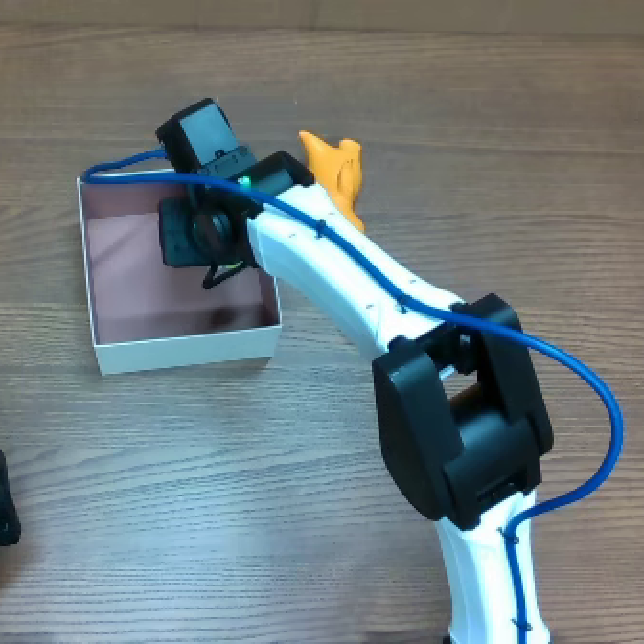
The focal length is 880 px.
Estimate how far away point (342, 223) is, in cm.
61.8
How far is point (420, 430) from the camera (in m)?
0.519
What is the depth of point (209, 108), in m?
0.719
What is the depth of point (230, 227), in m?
0.674
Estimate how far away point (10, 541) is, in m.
0.753
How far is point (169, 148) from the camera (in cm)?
74.6
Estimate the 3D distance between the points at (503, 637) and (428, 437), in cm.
22.3
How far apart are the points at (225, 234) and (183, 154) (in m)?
0.104
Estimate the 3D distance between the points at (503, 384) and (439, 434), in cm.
5.1
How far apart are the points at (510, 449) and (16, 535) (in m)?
0.418
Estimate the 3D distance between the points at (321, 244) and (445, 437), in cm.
16.2
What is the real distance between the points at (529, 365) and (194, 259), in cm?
38.3
